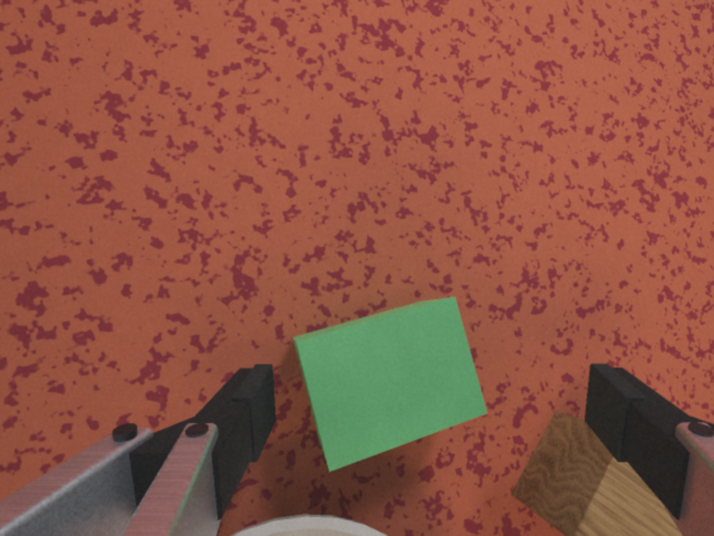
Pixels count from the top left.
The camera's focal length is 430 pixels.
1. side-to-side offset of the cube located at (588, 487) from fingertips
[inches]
2.0 right
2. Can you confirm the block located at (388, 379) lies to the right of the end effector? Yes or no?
No.
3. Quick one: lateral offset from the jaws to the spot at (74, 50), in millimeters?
119 left
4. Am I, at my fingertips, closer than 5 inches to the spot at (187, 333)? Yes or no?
Yes.
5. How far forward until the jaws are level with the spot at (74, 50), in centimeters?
4.1
